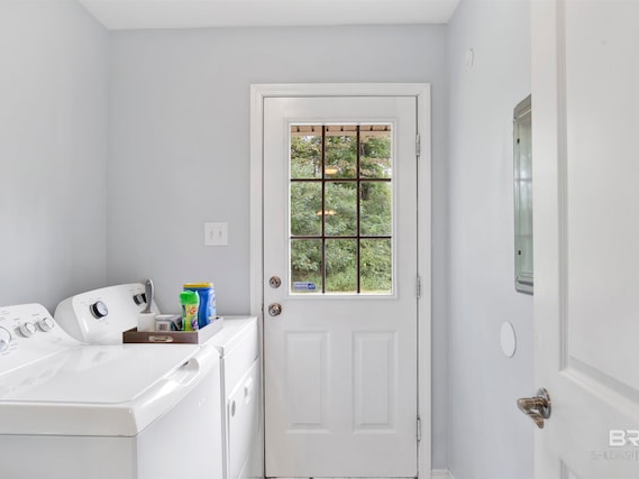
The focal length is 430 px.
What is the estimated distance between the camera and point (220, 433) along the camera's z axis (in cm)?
148

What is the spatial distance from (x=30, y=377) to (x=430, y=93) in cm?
194

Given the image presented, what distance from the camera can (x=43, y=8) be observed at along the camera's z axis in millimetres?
1675

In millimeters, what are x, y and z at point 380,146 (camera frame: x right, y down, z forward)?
(301, -462, 2112)

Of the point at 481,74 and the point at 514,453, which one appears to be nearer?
the point at 514,453

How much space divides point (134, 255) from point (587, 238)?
198 centimetres

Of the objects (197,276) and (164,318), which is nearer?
(164,318)

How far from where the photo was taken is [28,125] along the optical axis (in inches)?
63.2

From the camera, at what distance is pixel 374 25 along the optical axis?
6.86 ft

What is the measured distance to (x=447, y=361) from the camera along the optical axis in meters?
2.09

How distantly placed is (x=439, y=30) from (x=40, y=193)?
1918mm

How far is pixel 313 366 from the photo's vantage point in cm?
211

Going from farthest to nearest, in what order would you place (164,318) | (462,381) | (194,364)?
(462,381) > (164,318) > (194,364)

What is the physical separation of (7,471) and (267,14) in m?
1.94

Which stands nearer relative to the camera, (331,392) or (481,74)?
(481,74)

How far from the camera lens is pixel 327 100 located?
82.6 inches

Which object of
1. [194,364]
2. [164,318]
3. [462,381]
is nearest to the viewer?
[194,364]

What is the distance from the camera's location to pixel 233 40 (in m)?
2.12

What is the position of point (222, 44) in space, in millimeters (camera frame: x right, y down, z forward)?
(-478, -968, 2119)

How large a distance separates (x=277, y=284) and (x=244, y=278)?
170 mm

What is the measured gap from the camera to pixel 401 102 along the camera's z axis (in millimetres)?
2089

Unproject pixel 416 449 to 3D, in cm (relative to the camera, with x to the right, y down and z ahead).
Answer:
(48, 104, 210)

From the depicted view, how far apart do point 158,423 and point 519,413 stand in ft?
3.53
